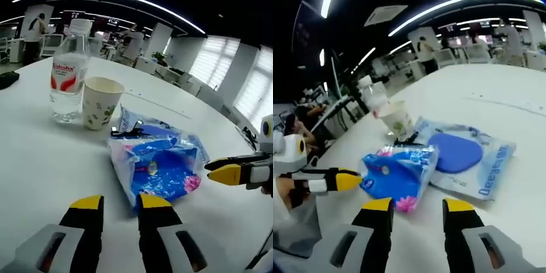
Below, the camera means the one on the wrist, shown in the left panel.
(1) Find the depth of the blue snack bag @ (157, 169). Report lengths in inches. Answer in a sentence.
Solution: From the lens, the blue snack bag @ (157, 169) is about 6.8 in away.
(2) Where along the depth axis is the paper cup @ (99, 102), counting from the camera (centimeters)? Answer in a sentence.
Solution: The range from the camera to the paper cup @ (99, 102) is 18.0 cm.
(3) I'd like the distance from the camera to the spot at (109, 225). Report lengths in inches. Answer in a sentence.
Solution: The spot at (109, 225) is at a depth of 4.7 in.
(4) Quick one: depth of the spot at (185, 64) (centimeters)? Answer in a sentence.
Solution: The depth of the spot at (185, 64) is 419.3 cm.
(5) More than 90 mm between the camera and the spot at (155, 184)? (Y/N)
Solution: Y.
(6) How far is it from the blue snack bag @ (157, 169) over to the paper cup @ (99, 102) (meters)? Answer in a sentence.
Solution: The estimated distance from the paper cup @ (99, 102) to the blue snack bag @ (157, 169) is 0.127 m.
